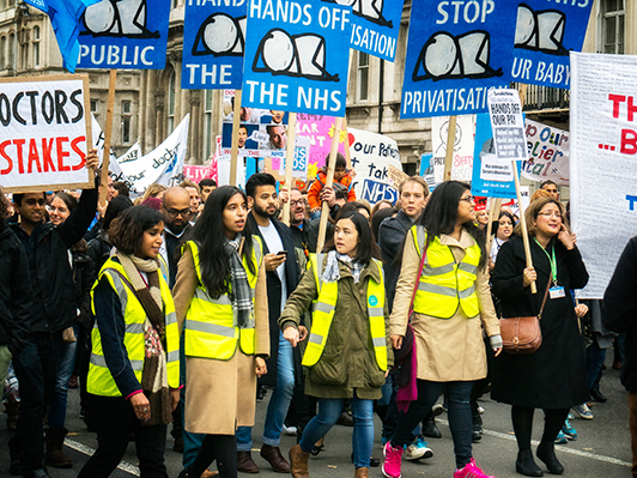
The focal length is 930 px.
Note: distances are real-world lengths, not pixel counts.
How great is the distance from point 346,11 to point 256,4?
2.86ft

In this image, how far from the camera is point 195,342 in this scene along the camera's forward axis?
5.55 m

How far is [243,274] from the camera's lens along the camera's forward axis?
561 cm

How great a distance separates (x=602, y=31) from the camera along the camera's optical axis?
23.3 metres

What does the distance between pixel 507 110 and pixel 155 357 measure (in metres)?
3.86

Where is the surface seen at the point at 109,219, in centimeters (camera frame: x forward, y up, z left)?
(728, 15, 163)

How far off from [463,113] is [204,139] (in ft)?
102

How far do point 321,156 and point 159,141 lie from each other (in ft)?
93.0

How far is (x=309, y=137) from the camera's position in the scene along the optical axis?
15.0 metres

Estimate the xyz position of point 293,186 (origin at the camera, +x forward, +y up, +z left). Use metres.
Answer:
(13.54, 0.76, 0.36)

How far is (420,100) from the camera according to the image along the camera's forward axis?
8633 mm

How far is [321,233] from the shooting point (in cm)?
730

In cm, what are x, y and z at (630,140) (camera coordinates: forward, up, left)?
(626, 66, -208)

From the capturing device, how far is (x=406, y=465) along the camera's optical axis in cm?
720

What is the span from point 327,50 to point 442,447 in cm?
347

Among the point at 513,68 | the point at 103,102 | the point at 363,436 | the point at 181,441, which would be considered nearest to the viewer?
the point at 363,436

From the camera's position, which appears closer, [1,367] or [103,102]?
[1,367]

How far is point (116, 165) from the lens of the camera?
1532 centimetres

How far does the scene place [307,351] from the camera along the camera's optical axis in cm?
628

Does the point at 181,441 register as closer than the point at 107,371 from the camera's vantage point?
No

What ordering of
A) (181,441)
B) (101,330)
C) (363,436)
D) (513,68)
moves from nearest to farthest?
(101,330), (363,436), (181,441), (513,68)

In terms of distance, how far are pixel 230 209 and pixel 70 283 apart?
1614 millimetres
